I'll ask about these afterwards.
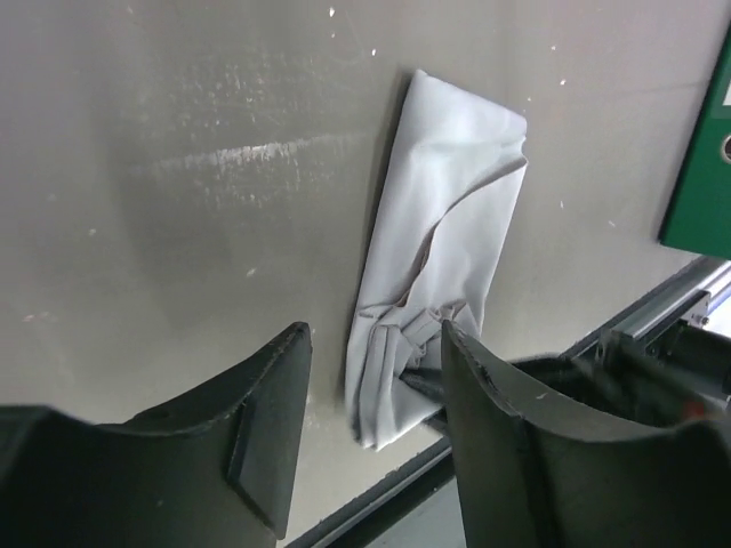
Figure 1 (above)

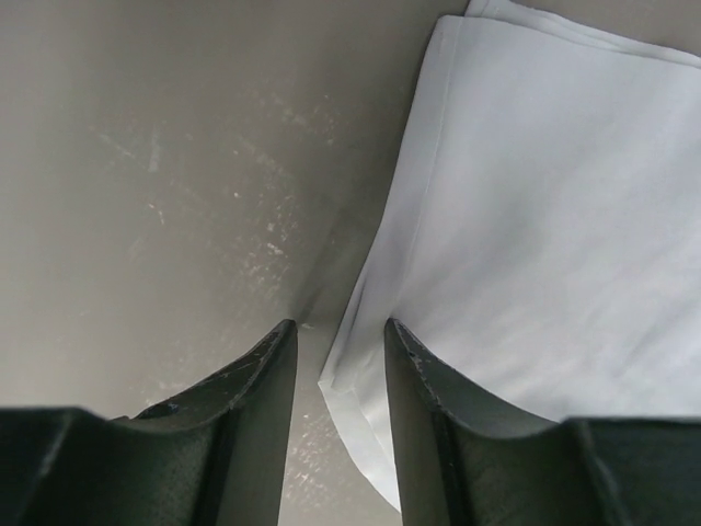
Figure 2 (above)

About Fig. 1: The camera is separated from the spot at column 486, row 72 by 203 millimetres.
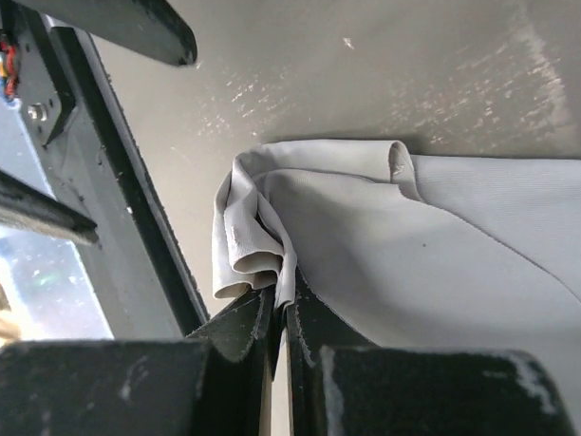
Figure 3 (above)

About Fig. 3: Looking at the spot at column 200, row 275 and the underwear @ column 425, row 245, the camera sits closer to the underwear @ column 425, row 245.
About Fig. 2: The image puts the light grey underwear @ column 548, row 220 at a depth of 135 millimetres.
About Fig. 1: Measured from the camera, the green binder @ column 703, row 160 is 362 millimetres away.
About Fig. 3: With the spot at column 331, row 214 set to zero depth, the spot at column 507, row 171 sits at -35 millimetres.
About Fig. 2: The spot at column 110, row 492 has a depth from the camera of 36 millimetres.
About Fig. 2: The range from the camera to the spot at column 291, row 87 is 125 millimetres.
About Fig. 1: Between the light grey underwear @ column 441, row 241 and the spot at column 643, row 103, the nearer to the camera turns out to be the light grey underwear @ column 441, row 241.
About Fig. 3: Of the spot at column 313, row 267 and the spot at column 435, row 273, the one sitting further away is the spot at column 313, row 267.
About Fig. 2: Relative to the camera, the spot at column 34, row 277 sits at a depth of 152 millimetres.
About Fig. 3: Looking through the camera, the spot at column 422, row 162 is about 106 millimetres away.
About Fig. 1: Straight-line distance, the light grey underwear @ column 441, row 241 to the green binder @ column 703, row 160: 295 millimetres.
